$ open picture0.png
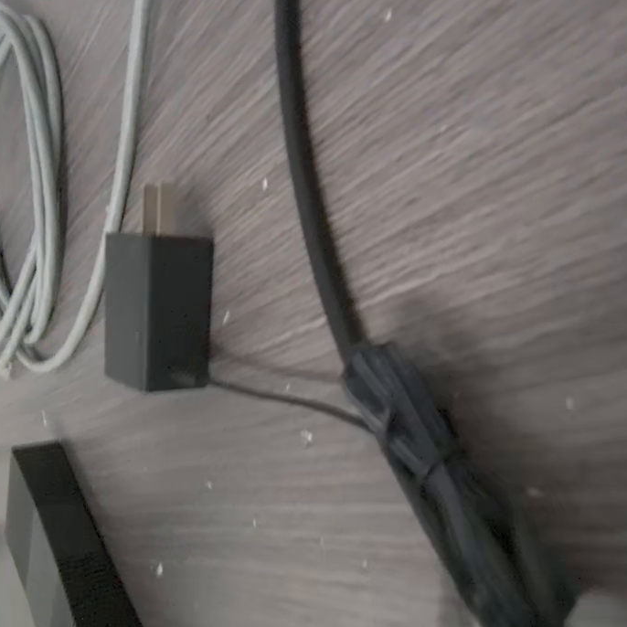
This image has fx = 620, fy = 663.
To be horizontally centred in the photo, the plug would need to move right.
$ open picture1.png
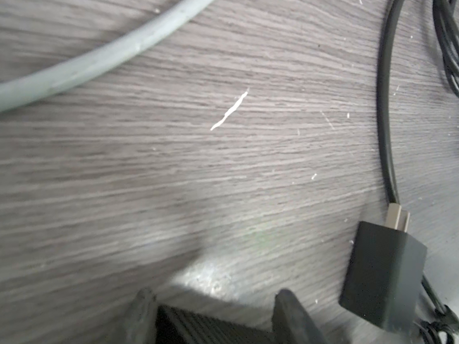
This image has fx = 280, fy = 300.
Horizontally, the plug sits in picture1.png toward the right.
